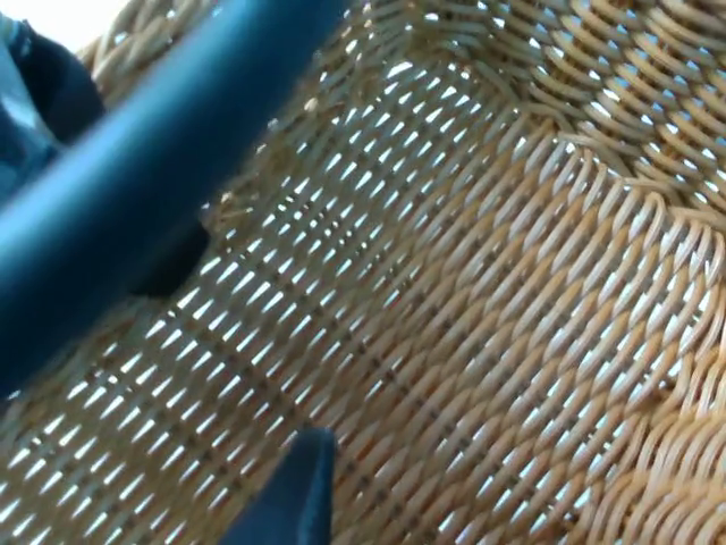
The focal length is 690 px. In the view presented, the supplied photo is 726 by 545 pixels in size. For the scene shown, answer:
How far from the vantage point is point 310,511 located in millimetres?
88
